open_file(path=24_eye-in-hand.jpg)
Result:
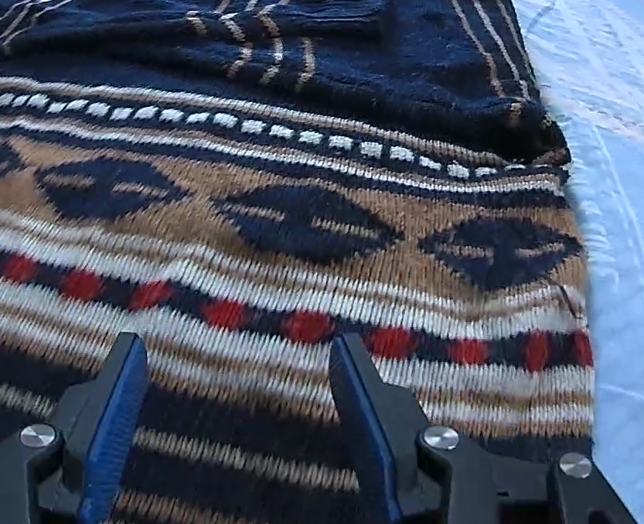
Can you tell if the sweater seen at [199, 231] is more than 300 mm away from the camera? No
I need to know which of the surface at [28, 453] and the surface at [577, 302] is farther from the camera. The surface at [577, 302]
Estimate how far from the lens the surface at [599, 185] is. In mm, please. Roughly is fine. Roughly 220 mm
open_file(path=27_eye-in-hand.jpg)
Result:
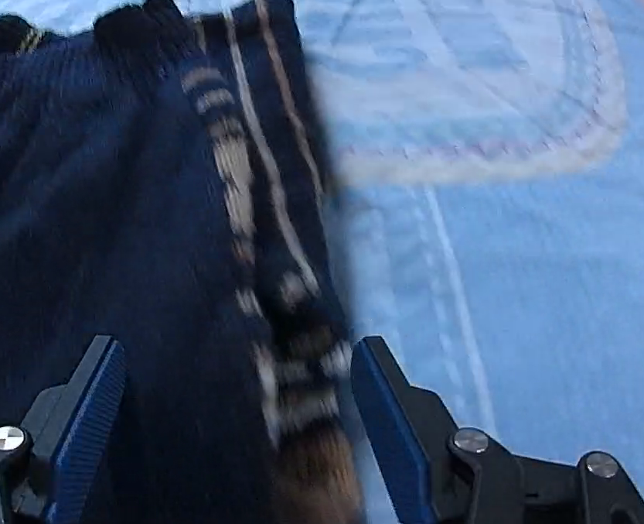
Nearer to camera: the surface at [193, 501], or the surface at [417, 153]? The surface at [193, 501]
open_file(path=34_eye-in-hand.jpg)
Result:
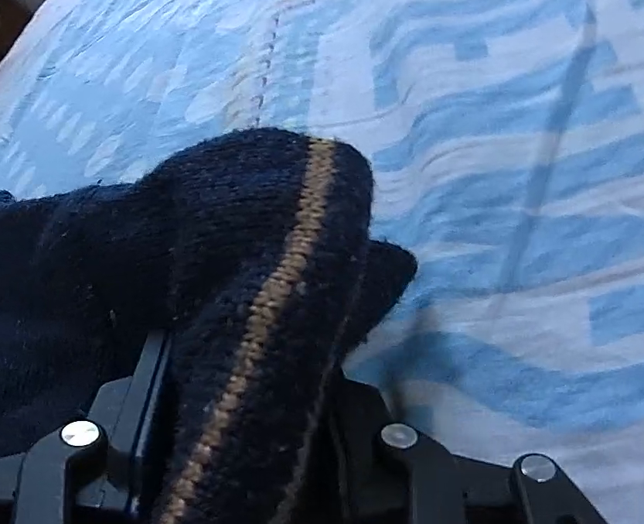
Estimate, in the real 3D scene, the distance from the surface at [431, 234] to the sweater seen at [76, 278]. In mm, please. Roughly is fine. Roughly 99 mm
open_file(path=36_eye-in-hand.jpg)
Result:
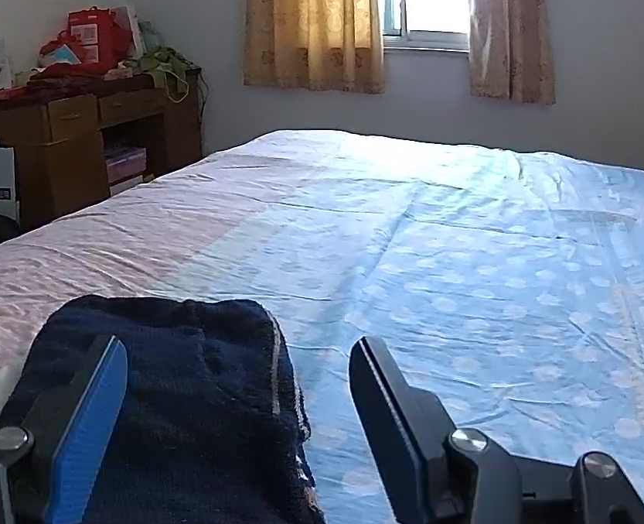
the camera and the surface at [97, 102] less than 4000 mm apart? Yes
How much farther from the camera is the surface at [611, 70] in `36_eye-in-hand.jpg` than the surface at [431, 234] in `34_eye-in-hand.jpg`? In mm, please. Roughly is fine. 1664 mm
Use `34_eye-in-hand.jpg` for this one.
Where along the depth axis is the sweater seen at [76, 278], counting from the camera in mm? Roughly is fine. Roughly 121 mm
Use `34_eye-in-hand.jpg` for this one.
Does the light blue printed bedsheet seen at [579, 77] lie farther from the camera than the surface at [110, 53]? No
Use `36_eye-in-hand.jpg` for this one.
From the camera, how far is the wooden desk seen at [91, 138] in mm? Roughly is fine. Roughly 1826 mm
